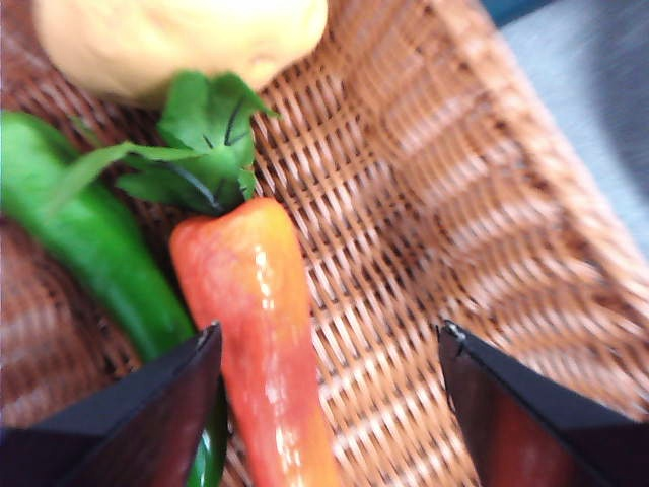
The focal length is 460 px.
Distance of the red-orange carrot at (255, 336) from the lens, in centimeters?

14.4 centimeters

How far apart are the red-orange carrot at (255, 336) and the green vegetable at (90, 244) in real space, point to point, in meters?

0.061 meters

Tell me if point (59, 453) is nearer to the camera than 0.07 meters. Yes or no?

yes

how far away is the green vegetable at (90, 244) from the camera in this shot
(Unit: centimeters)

14.9 centimeters

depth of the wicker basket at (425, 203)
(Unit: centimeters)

18.7 centimeters

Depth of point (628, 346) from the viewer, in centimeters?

14.7 centimeters

